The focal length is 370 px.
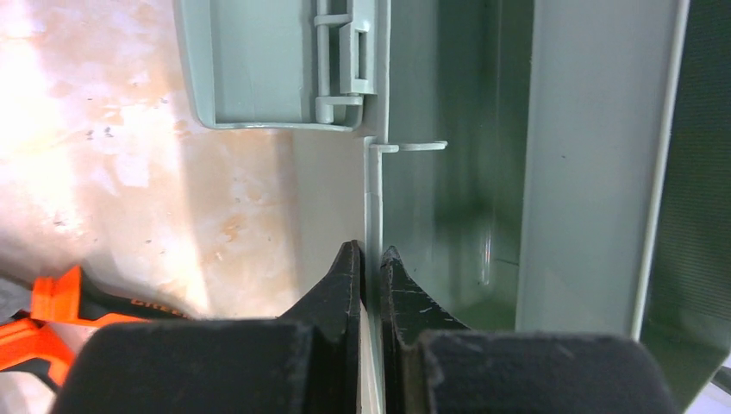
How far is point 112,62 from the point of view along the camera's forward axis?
16.5cm

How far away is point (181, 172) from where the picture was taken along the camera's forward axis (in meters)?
0.19

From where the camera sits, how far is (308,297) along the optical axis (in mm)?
92

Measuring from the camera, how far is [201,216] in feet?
0.65

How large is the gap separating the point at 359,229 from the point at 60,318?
0.13m

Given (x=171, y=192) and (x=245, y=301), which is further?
(x=245, y=301)

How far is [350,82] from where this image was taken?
12.1cm

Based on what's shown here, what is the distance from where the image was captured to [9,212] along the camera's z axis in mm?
152

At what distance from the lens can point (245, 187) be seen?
20.9 cm

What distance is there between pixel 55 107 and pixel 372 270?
0.15 m

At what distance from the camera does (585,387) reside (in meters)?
0.03

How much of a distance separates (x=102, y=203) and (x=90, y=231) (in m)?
0.01

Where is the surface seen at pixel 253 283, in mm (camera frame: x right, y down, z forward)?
(-70, 45, 220)

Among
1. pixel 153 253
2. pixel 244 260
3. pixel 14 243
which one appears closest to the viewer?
pixel 14 243

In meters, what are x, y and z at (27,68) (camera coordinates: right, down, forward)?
(-0.139, -0.056, 0.149)

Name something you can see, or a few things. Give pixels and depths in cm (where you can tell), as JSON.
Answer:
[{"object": "pliers", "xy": [60, 297], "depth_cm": 14.9}, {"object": "toolbox", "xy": [447, 216]}]

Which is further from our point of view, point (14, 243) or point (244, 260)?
point (244, 260)

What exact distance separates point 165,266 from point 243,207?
0.163 ft
